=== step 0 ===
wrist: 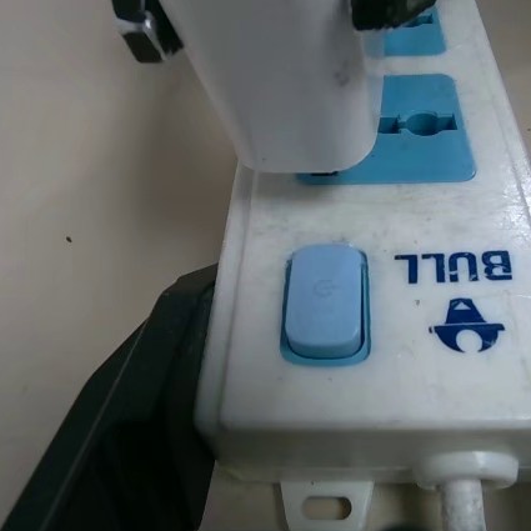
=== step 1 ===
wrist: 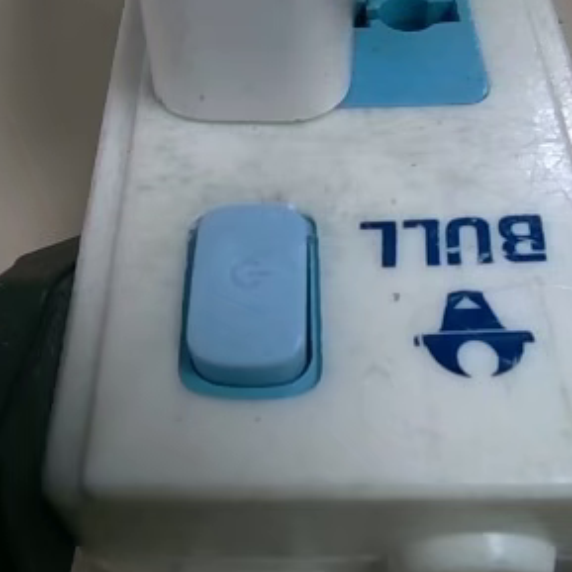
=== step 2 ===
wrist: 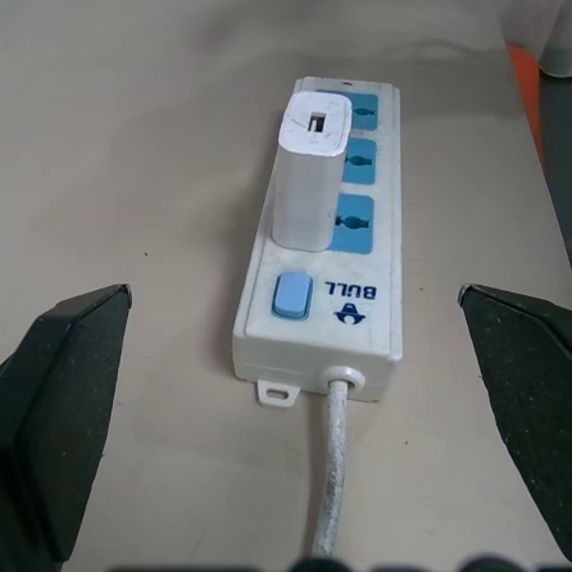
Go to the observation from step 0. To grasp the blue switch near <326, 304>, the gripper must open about 0.5 inches.
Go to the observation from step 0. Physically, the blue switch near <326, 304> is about 0.7 inches in length.
